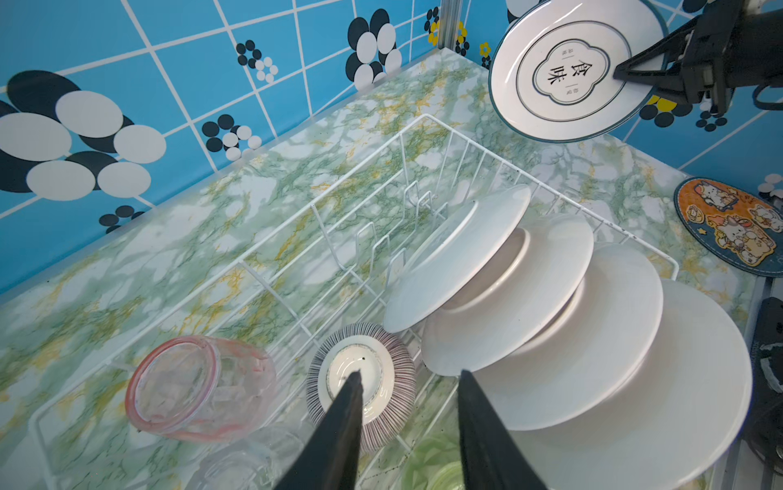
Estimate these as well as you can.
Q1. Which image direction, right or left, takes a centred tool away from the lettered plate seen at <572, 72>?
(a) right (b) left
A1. b

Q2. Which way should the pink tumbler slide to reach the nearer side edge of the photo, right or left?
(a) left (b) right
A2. a

